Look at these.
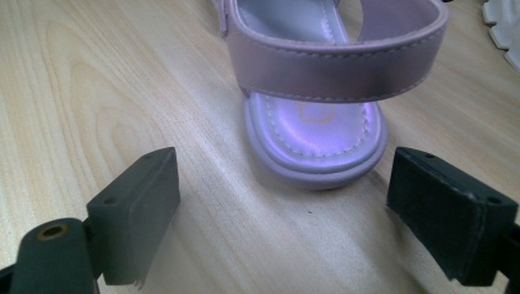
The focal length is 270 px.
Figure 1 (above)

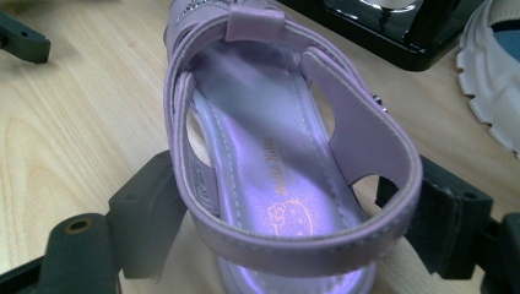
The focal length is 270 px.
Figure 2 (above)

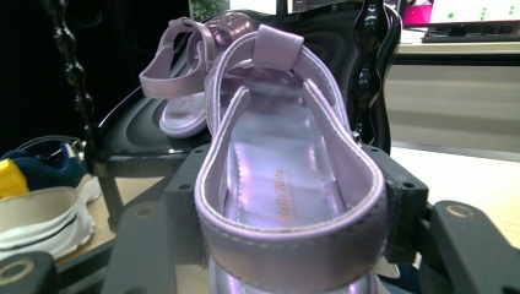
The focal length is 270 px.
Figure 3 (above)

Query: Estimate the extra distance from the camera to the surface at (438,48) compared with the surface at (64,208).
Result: 91.9 cm
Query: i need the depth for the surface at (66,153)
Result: 30.0 cm
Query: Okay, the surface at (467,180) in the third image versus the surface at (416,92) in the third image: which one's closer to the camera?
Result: the surface at (467,180) in the third image
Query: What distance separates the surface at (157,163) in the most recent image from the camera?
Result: 22.5 cm
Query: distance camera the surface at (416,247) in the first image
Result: 9.3 cm
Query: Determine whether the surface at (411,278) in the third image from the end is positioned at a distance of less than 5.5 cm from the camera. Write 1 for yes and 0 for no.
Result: 0
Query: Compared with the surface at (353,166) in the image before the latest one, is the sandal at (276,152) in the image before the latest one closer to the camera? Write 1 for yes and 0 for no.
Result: 0
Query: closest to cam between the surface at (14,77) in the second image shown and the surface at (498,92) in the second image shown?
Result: the surface at (498,92) in the second image shown
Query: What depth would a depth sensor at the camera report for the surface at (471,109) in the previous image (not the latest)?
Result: 13.8 cm
